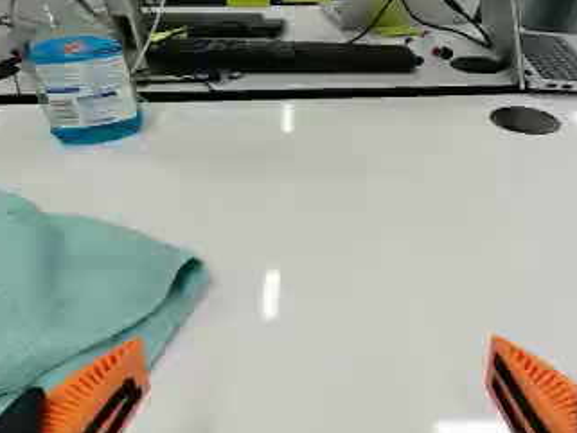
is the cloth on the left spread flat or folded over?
It's folded over on itself.
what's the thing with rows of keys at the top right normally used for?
It's a laptop, used for computer work such as typing and running programs.
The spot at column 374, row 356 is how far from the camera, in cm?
27.4 cm
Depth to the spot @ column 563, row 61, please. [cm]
71.6 cm
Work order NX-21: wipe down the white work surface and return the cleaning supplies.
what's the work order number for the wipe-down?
The work order number is NX-21.
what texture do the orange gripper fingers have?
ridged, with rows of parallel ribs
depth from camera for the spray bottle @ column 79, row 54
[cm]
50.0 cm
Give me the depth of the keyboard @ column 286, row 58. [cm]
72.5 cm
